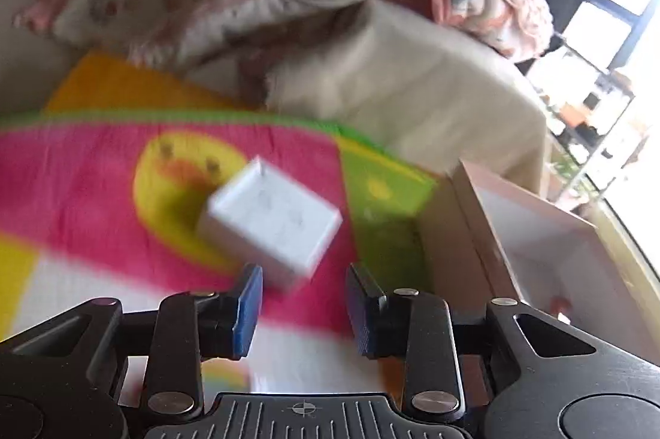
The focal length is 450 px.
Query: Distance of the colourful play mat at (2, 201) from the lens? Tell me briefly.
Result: Approximately 20.1 centimeters.
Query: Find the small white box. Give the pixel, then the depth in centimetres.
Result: (272, 222), 25.9 centimeters
